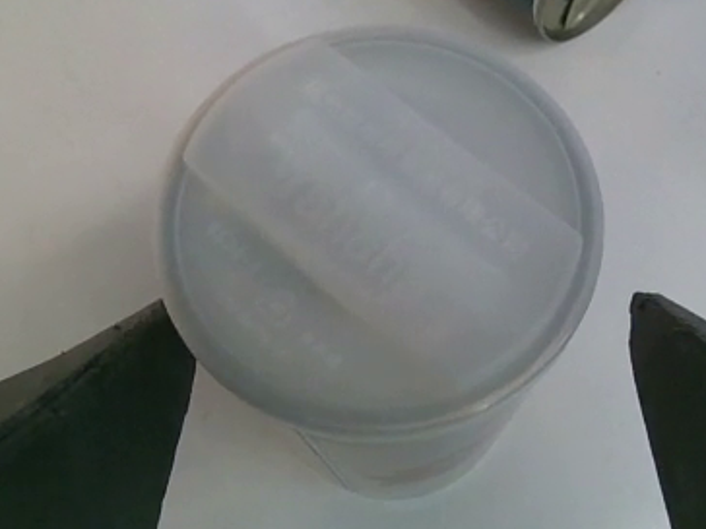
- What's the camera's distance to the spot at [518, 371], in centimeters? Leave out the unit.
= 9.7
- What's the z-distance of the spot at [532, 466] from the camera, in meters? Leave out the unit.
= 0.208
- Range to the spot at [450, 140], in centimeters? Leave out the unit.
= 11.2
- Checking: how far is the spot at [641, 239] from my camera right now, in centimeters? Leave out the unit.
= 23.0
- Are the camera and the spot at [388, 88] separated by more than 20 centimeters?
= no
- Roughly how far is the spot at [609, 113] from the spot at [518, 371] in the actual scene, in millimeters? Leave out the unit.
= 176
